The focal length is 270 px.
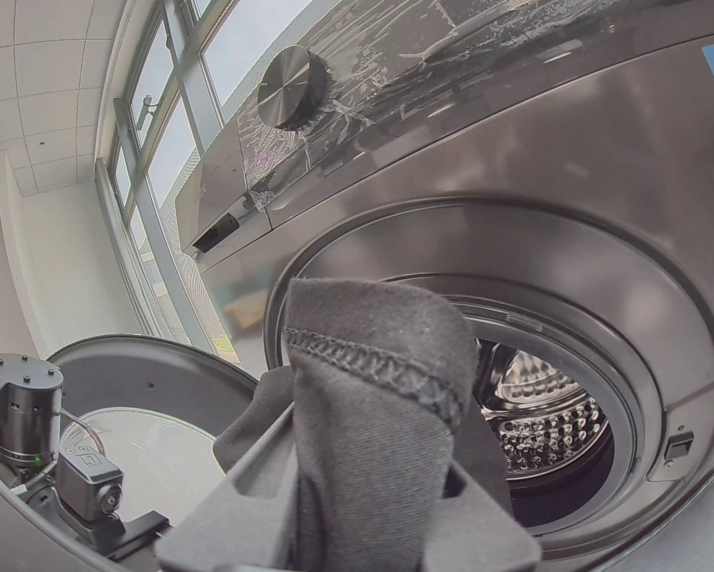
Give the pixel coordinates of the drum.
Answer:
[549,430]

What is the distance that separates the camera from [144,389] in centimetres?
25.1

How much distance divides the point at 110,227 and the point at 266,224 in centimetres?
396.0

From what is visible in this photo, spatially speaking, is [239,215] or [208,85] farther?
[208,85]

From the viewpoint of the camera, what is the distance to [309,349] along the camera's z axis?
6.3 cm

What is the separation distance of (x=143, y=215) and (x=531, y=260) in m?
3.001

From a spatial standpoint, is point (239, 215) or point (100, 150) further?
point (100, 150)

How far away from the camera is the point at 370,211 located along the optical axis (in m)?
0.169

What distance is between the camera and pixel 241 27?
903 mm

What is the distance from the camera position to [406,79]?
0.377 feet

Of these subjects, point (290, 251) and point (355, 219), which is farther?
point (290, 251)

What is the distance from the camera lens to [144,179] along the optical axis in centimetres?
208.9

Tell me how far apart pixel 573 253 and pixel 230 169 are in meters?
0.272

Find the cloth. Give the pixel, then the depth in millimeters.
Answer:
[372, 399], 57 millimeters

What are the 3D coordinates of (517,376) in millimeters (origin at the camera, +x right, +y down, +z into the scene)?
(309, 178, 473)

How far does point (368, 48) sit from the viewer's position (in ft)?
0.394

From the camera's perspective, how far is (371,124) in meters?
0.138

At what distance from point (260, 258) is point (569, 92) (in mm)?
262

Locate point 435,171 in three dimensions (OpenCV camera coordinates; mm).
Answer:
(44, -61, 136)
